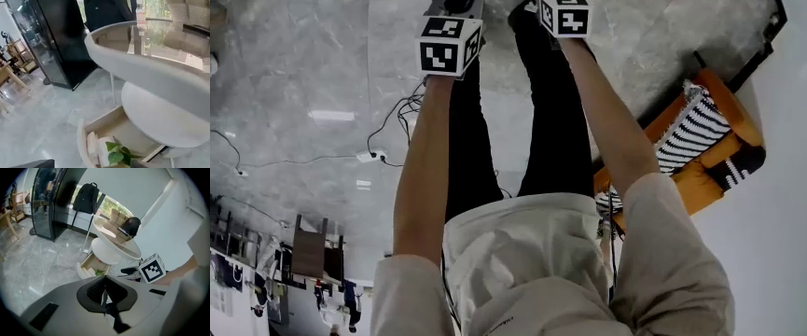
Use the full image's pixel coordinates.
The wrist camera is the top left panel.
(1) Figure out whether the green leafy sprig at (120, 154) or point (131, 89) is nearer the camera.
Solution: The green leafy sprig at (120, 154).
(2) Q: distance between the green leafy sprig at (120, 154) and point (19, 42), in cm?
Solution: About 260 centimetres apart.
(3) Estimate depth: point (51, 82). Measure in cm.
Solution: 106 centimetres or so.
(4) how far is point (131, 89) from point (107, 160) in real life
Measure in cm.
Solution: Roughly 33 centimetres.
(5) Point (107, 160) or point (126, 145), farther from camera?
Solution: It would be point (126, 145).
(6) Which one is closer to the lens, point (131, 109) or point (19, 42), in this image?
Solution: Should be point (131, 109).
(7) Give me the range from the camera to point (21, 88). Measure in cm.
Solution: Roughly 135 centimetres from the viewpoint.
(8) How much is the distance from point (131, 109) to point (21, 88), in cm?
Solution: Somewhere around 183 centimetres.
